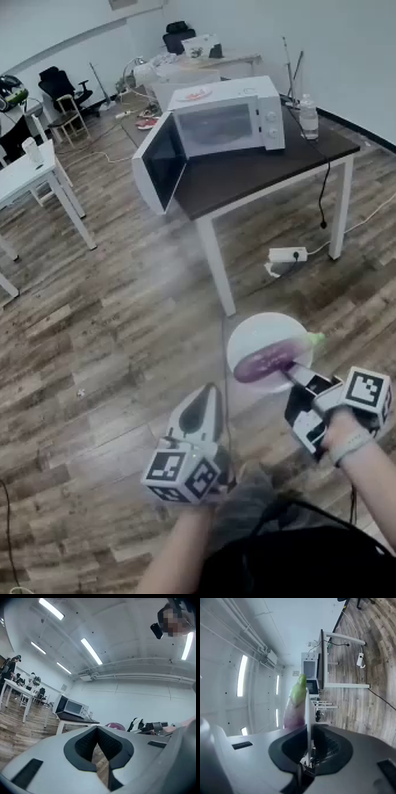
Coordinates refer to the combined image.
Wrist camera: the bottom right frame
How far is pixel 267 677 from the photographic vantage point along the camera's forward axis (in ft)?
12.942

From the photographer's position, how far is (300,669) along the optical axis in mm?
4823

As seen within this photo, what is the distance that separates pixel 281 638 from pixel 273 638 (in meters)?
0.380

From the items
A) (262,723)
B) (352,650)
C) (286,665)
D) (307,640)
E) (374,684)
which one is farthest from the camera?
(286,665)

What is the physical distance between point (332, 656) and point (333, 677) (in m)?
0.811

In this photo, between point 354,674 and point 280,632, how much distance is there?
2.841 meters

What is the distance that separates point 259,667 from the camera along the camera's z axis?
316.5 centimetres

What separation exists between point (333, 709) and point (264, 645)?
3.635 meters

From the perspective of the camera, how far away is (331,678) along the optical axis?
2.268 metres

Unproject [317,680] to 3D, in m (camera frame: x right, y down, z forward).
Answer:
(0.284, -0.223, 0.926)

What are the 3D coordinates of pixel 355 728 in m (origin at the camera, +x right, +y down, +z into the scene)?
(1.034, 0.656, 0.940)

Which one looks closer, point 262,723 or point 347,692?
point 347,692

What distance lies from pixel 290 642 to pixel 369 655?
300.9 centimetres

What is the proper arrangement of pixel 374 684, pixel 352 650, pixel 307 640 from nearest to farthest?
pixel 374 684, pixel 352 650, pixel 307 640

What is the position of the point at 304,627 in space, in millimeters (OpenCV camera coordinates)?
(95, -2273, 1606)

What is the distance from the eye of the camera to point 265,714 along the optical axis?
4.071 metres

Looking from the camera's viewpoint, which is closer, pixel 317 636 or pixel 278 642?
pixel 317 636

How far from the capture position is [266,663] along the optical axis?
3063mm

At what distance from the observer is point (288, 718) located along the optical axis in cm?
11.2

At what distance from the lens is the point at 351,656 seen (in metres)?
0.981

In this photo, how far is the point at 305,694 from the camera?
0.111m

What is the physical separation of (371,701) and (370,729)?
413 mm

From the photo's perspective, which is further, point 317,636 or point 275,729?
point 275,729
